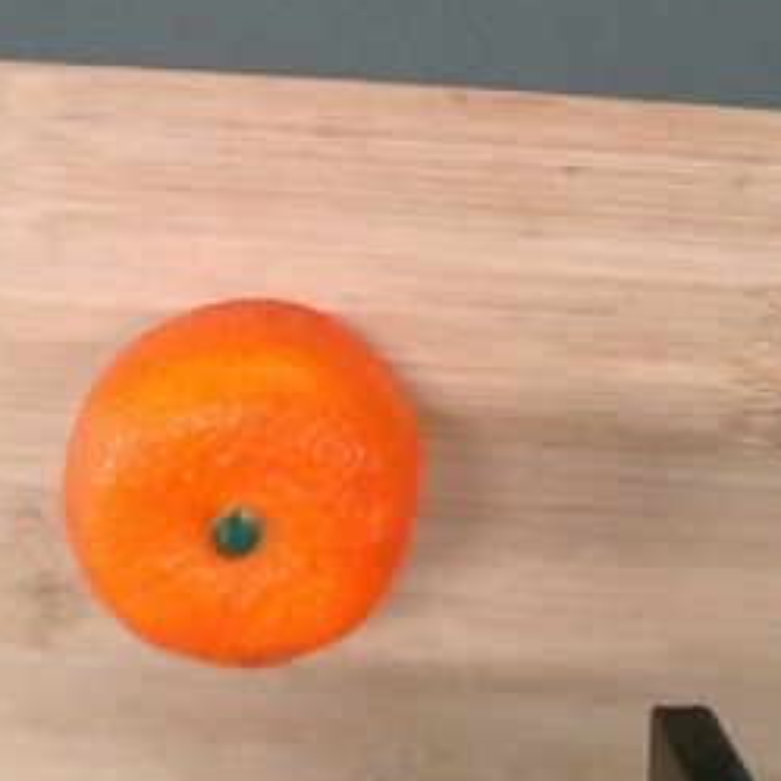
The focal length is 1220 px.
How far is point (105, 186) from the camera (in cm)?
25.4
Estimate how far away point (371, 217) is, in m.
0.253
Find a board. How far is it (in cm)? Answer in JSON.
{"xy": [719, 355], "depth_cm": 25.6}
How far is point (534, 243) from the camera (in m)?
0.252
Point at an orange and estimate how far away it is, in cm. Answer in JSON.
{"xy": [246, 450], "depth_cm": 20.7}
